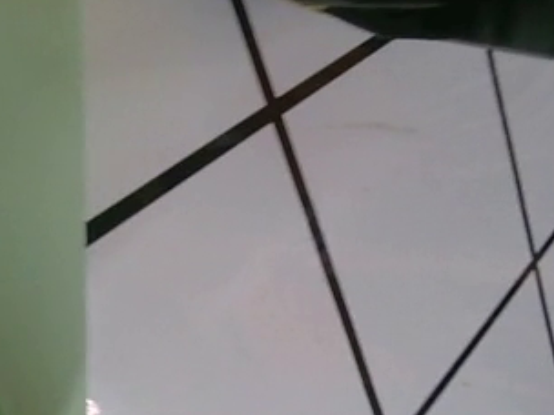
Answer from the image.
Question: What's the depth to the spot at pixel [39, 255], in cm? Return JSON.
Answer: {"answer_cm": 11.8}

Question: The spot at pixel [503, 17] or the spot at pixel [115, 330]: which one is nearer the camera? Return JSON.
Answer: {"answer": "spot at pixel [503, 17]"}

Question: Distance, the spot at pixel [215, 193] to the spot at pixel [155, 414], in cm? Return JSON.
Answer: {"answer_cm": 4.6}

